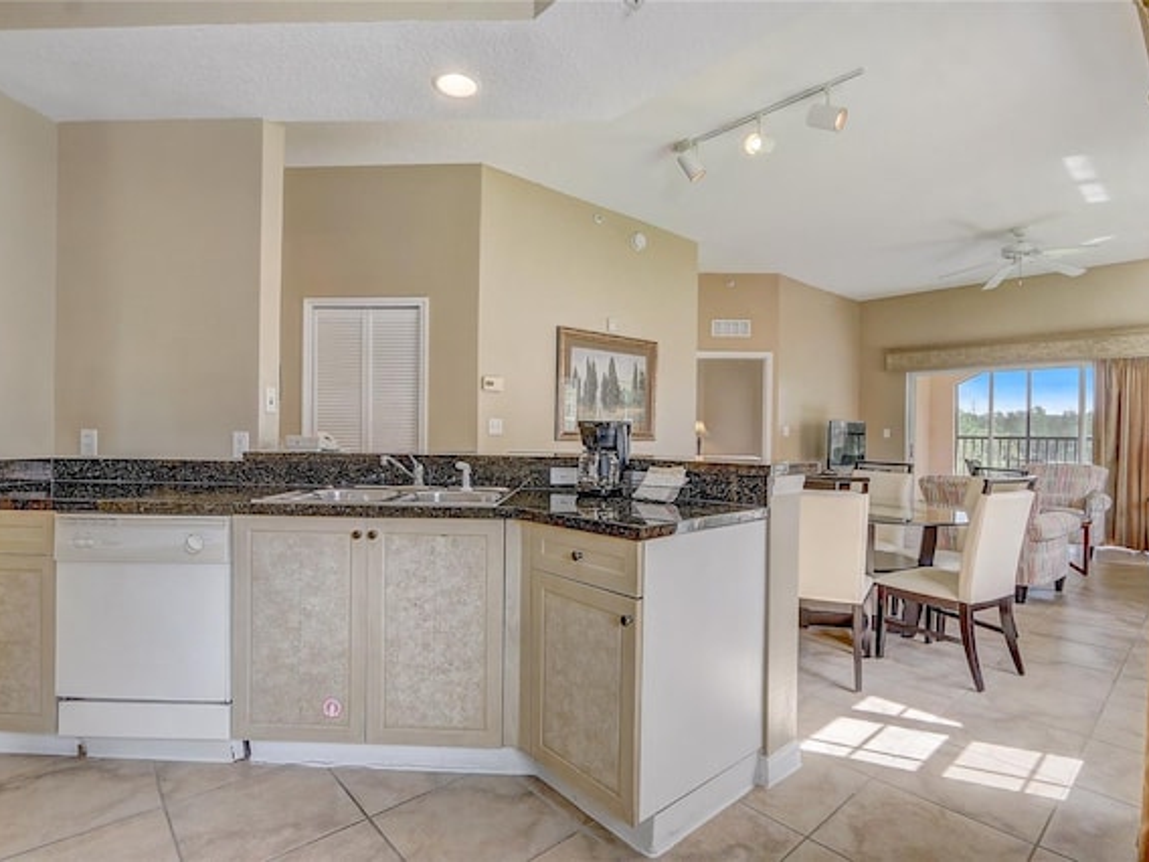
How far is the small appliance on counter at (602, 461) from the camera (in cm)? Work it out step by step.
Opposite edges: (606, 420), (606, 492)
Real size ≈ 27.6 cm
Size in pixels = 492 - 420 = 72 px
Focal length ≈ 610 px
Distance = focal length · real size / size in pixels = 610 · 27.6 / 72 = 233.8 cm
